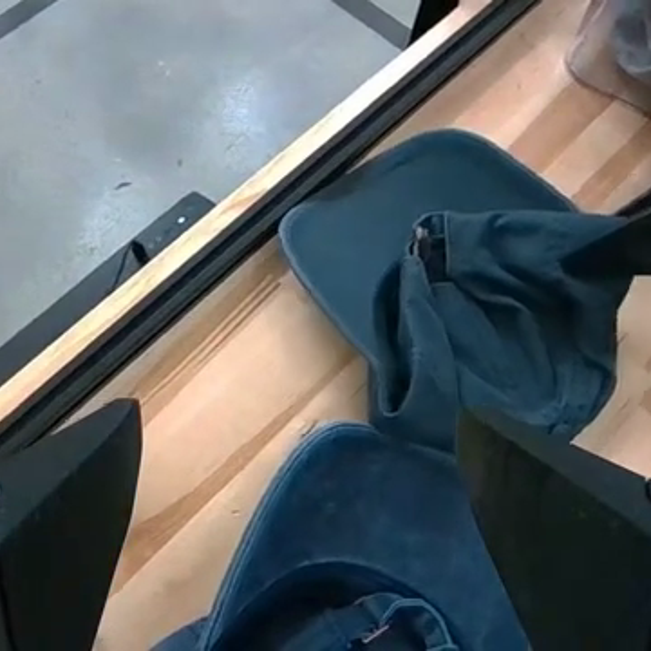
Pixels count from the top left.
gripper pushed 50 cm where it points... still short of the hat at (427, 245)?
no

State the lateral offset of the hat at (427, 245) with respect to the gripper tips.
9.5 cm right

